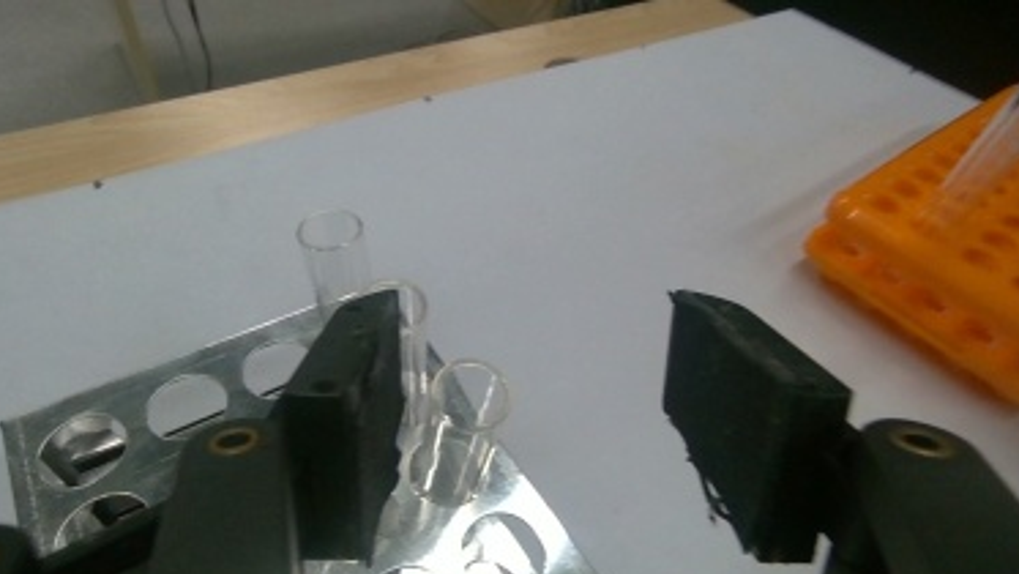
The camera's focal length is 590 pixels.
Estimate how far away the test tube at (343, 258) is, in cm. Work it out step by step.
True span ≈ 1.4 cm
Edges: (307, 269), (364, 253)
Apparent span = √((364 − 307)² + (269 − 253)²) = 59 px
Distance = focal length × true span / apparent span = 590 × 1.4 / 59 = 14.0 cm
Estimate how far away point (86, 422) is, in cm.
13.9
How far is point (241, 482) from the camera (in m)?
0.065
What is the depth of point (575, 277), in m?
0.291
